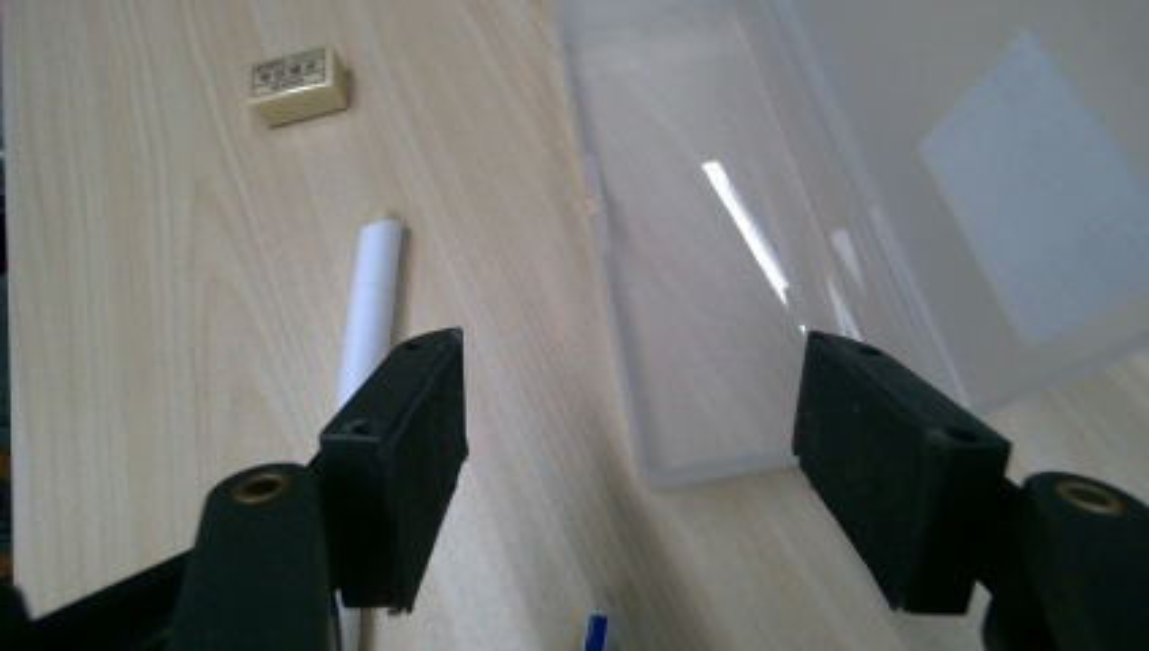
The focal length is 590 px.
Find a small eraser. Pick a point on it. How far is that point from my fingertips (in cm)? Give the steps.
Where the fingertips would meet: at (620, 359), depth ≈ 11.2 cm
Small eraser: at (296, 80), depth ≈ 21.1 cm
Ahead = object depth − fingertip depth = 21.1 − 11.2 = 9.9 cm
Right of the fingertips ≈ -10.9 cm
Down from the fingertips ≈ -9.5 cm
Distance = √(ahead² + right² + down²) = √(9.9² + (-10.9)² + (-9.5)²) = 17.5 cm
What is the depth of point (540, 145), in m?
0.20
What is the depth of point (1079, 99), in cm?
10.4
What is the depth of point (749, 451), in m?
0.15
